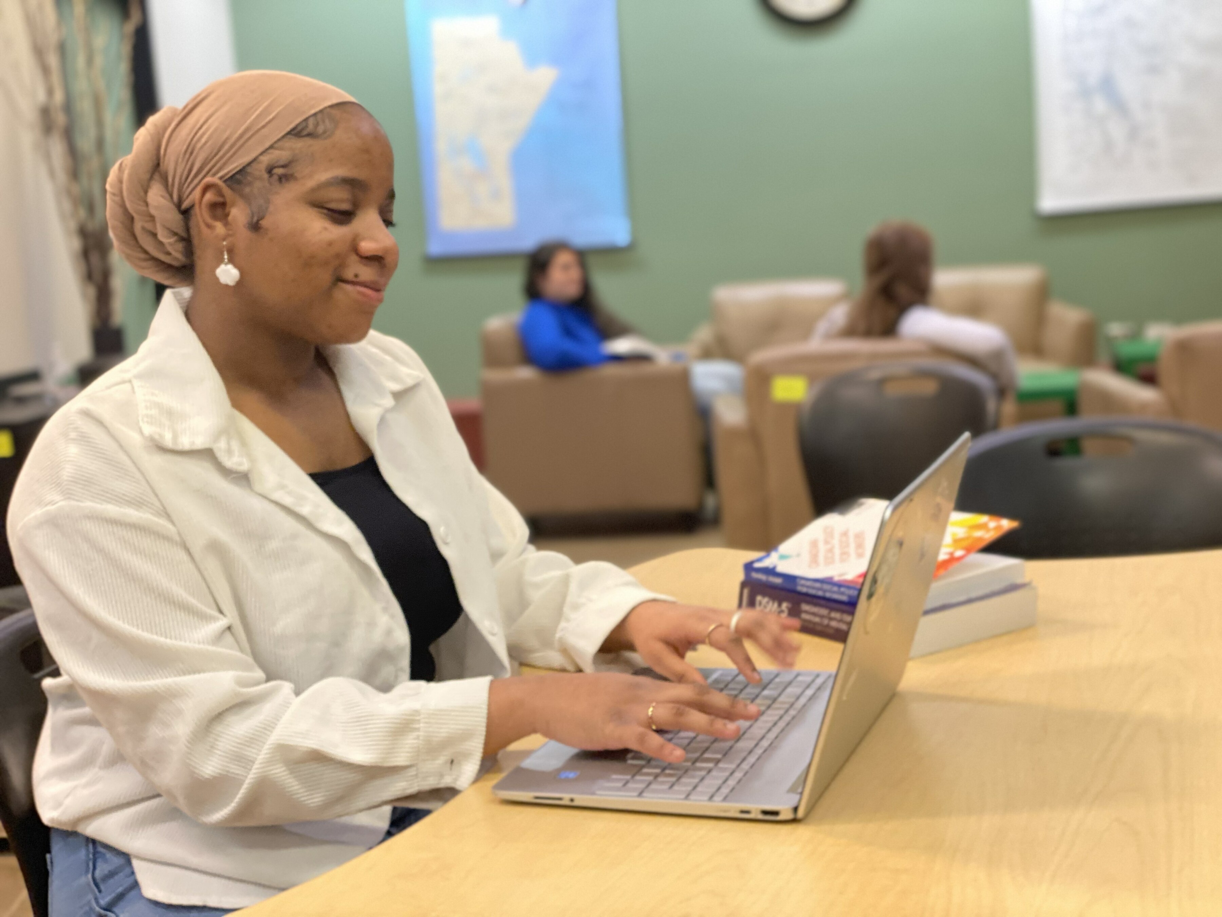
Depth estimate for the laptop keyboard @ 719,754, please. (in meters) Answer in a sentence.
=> The range from the camera to the laptop keyboard @ 719,754 is 1.53 m.
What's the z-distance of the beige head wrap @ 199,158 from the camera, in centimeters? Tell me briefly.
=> The beige head wrap @ 199,158 sits 165 cm from the camera.
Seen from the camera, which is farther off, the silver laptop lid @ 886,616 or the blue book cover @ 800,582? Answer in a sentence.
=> Given the silver laptop lid @ 886,616 and the blue book cover @ 800,582, the farther one from the lens is the blue book cover.
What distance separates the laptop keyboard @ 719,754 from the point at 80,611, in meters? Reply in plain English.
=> Straight-line distance, the laptop keyboard @ 719,754 to the point at 80,611: 0.50 m.
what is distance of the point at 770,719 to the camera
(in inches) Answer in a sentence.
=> In camera coordinates, the point at 770,719 has a depth of 63 in.
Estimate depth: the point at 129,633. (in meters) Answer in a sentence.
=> Seen from the camera, the point at 129,633 lies at a depth of 1.52 m.
